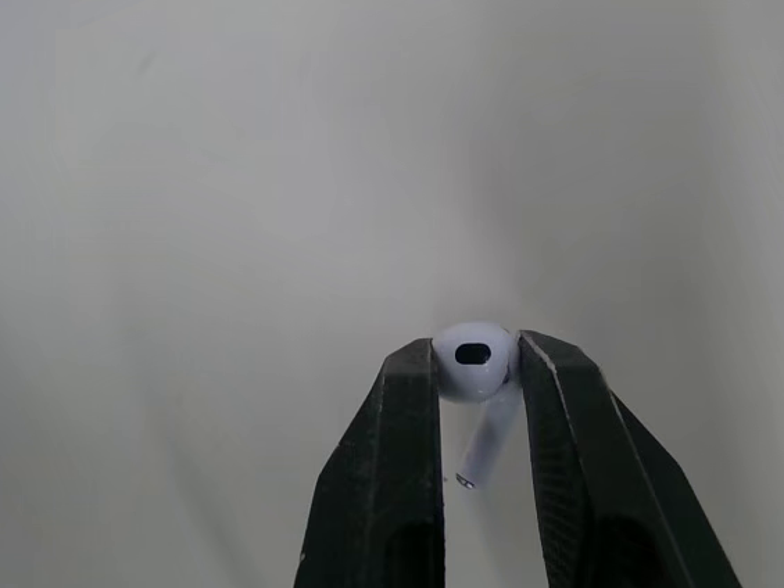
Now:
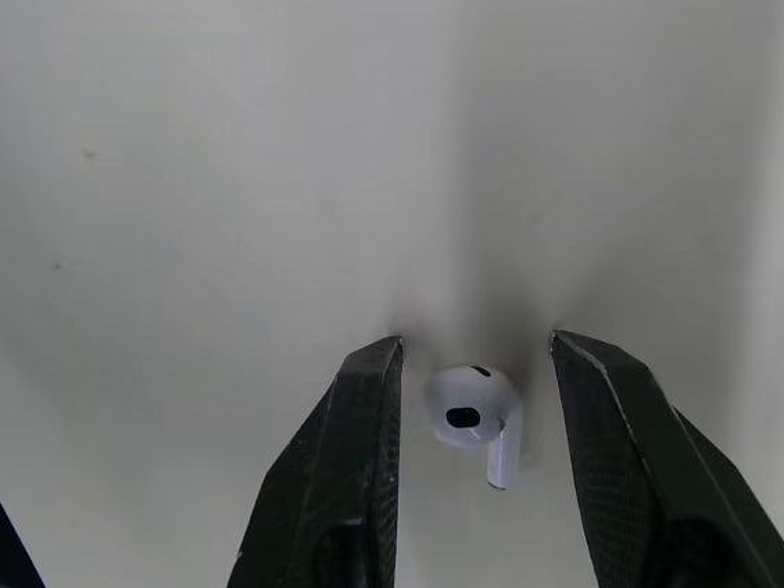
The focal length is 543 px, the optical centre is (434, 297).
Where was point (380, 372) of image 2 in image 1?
on the gripper
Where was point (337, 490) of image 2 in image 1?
on the gripper
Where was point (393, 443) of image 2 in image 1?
on the gripper
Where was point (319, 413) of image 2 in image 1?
on the gripper
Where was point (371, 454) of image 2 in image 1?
on the gripper
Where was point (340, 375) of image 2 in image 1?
on the gripper
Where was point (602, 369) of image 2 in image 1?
on the gripper
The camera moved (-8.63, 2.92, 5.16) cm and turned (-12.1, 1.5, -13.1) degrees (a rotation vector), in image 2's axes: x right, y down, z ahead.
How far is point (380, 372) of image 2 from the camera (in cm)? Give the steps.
Match in image 1: it moves with the camera, so can't triangulate
Depth by eye ≈ 7.9 cm
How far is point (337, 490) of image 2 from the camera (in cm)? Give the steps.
Match in image 1: it moves with the camera, so can't triangulate
Depth by eye ≈ 6.2 cm
